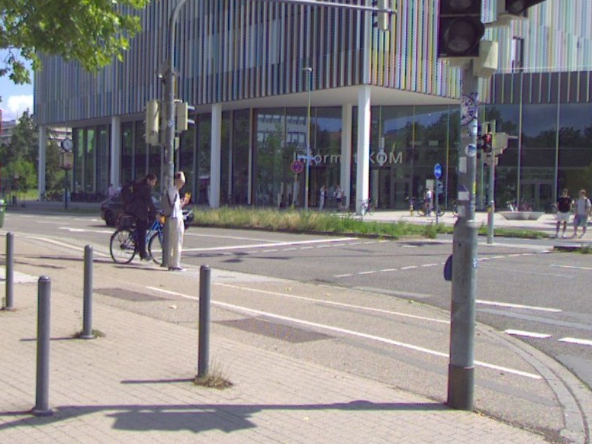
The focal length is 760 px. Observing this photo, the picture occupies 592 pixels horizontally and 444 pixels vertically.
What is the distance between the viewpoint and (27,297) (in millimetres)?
8619

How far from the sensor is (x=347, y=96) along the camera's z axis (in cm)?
5766

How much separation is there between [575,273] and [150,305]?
9.22m

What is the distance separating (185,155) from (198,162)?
5.43 feet

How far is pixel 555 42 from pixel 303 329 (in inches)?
2519

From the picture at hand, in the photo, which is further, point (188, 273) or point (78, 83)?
point (78, 83)

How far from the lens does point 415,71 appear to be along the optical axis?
53.1 m

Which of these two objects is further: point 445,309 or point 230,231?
point 230,231

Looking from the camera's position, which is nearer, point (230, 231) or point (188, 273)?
point (188, 273)

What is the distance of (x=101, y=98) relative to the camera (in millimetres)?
69675

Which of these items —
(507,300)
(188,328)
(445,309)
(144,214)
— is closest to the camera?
(188,328)

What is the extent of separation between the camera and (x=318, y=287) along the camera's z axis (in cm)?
1272

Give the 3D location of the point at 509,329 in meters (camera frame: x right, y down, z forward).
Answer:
(2.33, 1.17, 9.12)

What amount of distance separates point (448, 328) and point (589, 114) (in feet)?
178

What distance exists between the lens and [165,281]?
1156 centimetres

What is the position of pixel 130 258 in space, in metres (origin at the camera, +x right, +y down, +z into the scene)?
(-3.27, 0.70, 14.67)

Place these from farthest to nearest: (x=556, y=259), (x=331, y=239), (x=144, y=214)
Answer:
1. (x=331, y=239)
2. (x=556, y=259)
3. (x=144, y=214)

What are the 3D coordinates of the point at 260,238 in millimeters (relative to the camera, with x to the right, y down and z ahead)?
(-1130, 488, 23522)

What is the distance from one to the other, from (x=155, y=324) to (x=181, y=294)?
105 inches

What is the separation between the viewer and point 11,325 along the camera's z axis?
7.08m

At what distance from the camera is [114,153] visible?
69.4 metres

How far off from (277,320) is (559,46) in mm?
64261

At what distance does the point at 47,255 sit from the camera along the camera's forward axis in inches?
564
